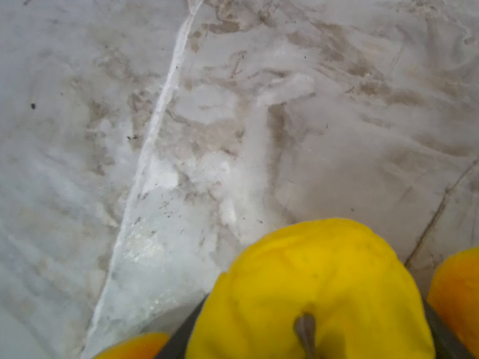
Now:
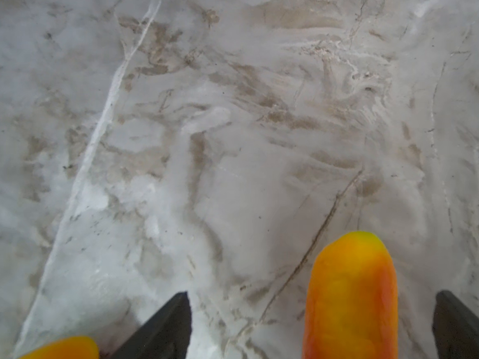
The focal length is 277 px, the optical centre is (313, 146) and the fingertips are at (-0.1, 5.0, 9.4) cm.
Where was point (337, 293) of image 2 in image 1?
out of view
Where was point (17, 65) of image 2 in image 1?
[72, 18]
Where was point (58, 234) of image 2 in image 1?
[126, 213]
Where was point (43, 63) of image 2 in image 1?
[100, 17]
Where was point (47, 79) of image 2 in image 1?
[105, 35]
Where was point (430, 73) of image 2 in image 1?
out of view
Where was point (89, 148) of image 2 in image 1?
[154, 117]
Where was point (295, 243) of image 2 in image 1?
[395, 243]
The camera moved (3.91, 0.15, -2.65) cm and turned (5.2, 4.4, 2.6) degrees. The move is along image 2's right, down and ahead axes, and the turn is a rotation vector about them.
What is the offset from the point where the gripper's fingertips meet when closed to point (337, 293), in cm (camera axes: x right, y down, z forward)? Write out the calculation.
Same point in image 1: out of view, so can't triangulate
Depth by eye ≈ 10.5 cm
Right of the camera ≈ 0.9 cm
Down from the camera ≈ 5.2 cm
From the fingertips = (right, down, depth) - fingertips = (0.9, 5.2, 10.5) - (-0.1, 5.0, 9.4) = (1.0, 0.2, 1.1) cm
Between the fingers? maybe
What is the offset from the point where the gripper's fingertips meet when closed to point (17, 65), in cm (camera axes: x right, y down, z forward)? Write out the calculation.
Same point in image 1: (72, 18)
Lens distortion: small
With the camera's turn undone = (72, 18) rotated by (-5.2, -4.4, -2.6) degrees = (37, 51)
Disparity in x = 37 - 17 = 20 px
Pixels from centre = 37 - 313 = -276 px
Depth = (focal length · move right - pixels from centre · move ahead) / disparity = (277 · 3.91 - (-276) · (-2.65)) / 20 = (1083.07 - 731.4) / 20 = 351.67 / 20 = 17.6 cm
Right of the camera ≈ -18.9 cm
Down from the camera ≈ -4.9 cm
From the fingertips = (right, down, depth) - fingertips = (-18.9, -4.9, 17.6) - (-0.1, 5.0, 9.4) = (-18.8, -9.9, 8.2) cm
Between the fingers? no
